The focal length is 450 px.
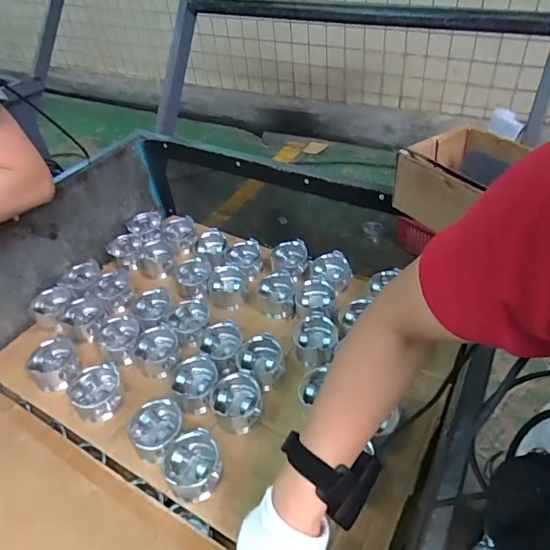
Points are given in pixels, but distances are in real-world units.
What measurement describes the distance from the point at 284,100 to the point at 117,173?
178.8cm

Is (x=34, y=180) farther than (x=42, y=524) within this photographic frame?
Yes

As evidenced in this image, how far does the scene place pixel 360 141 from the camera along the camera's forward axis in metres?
2.132

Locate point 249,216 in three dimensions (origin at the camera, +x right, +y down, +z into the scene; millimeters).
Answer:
(-96, -229, 1726)

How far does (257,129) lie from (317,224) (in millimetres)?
1053

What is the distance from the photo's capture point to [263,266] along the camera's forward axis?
905mm

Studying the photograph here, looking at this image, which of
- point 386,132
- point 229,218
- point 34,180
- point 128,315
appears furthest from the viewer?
point 386,132

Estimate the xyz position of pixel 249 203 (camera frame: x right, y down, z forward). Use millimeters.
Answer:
(-100, -285, 1761)

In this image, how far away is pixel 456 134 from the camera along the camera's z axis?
2.114 feet

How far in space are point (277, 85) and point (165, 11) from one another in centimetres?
72.6

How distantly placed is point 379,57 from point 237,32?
29.77 inches

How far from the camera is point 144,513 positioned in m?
0.575

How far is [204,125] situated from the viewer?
2.539m

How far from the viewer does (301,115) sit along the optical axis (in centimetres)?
234.9

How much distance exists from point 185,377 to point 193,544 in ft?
0.729

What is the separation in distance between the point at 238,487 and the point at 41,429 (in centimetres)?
30.3

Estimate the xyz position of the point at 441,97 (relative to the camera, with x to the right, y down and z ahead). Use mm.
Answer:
(762, -814, 1969)

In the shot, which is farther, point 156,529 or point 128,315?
point 128,315

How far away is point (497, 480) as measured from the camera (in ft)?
1.116

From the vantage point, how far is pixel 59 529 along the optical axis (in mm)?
567

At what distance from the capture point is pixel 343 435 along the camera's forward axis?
403 millimetres

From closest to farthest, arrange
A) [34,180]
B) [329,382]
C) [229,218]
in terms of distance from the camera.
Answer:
1. [329,382]
2. [34,180]
3. [229,218]
